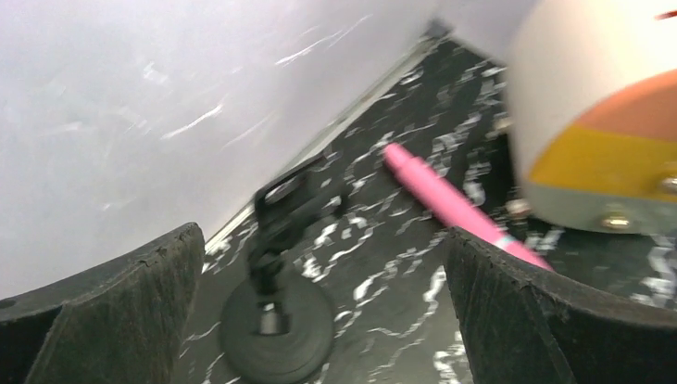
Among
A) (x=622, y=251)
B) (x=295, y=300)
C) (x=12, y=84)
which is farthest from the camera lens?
(x=622, y=251)

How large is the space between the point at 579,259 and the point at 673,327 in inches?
18.35

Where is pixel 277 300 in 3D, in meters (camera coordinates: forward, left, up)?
(0.263, 0.040, -0.071)

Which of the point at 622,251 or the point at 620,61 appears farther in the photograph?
the point at 622,251

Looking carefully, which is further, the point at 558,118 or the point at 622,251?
the point at 622,251

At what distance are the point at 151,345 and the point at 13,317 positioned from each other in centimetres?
4.8

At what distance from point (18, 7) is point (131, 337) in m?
0.183

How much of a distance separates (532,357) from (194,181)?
337 millimetres

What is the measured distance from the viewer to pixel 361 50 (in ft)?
1.638

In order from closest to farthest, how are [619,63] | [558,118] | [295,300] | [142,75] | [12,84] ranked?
1. [12,84]
2. [142,75]
3. [619,63]
4. [558,118]
5. [295,300]

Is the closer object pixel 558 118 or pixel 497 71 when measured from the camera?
pixel 558 118

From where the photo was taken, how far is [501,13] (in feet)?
1.917

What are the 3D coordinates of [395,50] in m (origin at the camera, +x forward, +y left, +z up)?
(0.586, -0.084, 0.208)

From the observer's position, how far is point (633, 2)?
0.324 m

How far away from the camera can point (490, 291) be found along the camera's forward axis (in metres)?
0.108

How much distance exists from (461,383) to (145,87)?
36.9cm

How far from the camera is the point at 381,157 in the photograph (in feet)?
1.660

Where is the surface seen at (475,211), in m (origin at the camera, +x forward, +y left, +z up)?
(0.438, -0.148, -0.021)

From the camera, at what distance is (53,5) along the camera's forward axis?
195 millimetres

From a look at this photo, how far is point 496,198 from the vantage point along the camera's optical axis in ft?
1.599

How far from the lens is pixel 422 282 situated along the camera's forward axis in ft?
1.399

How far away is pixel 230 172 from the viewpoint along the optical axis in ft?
1.342

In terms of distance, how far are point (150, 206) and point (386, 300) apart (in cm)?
24.4
